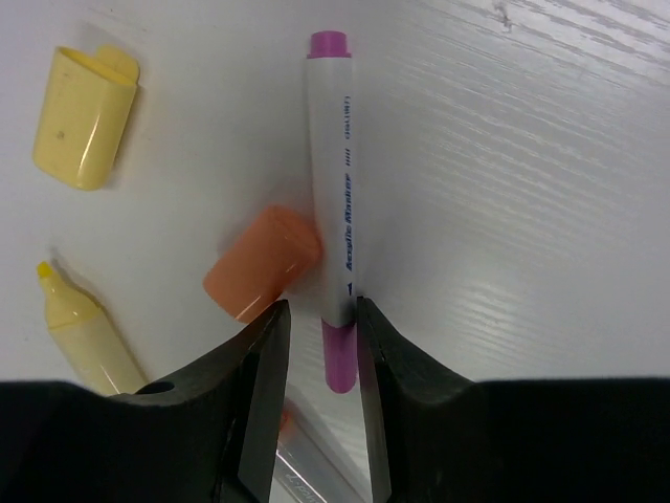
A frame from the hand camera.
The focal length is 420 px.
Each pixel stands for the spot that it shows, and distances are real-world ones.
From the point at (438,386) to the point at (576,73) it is 9.7 cm.
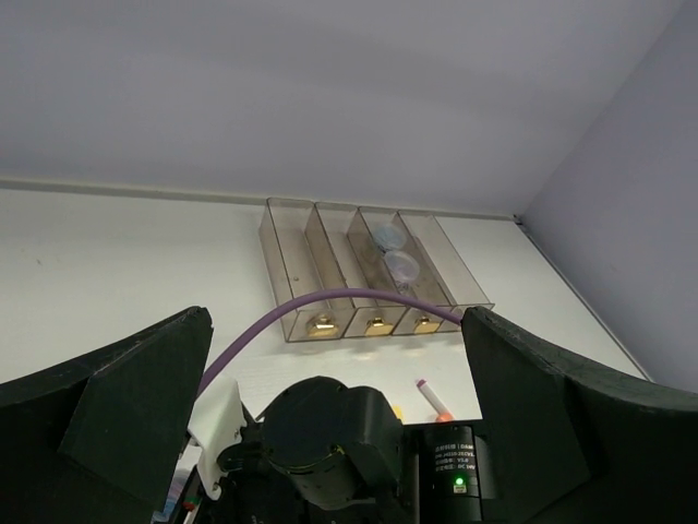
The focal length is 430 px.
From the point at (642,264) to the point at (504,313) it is 31.5 cm.
